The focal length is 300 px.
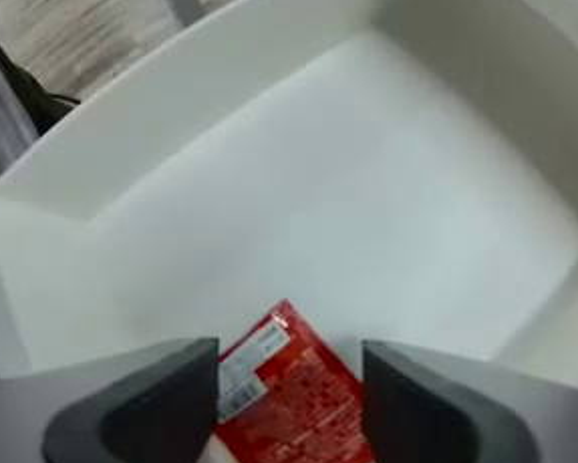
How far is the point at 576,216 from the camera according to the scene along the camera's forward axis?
0.108 metres

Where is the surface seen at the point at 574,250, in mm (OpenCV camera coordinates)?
(128, 13, 107)

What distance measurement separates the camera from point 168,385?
8.3 centimetres

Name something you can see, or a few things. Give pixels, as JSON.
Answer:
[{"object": "red packet", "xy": [291, 413]}]

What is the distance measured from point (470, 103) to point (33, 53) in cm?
190.0

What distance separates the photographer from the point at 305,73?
129mm

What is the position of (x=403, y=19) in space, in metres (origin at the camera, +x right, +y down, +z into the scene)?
(0.058, -0.105, 0.125)

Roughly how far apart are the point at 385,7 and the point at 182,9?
0.503m

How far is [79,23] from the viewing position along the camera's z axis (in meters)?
1.121

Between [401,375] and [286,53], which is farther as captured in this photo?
[286,53]

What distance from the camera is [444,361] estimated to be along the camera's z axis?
0.279ft

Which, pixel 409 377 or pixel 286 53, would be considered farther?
pixel 286 53

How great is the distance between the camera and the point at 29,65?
1.104 metres

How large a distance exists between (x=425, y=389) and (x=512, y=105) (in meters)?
0.127

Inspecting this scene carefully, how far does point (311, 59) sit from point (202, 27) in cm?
6.2

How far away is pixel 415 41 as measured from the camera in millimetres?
123

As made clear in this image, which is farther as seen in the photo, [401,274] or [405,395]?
[401,274]

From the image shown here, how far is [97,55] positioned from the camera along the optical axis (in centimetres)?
107.3
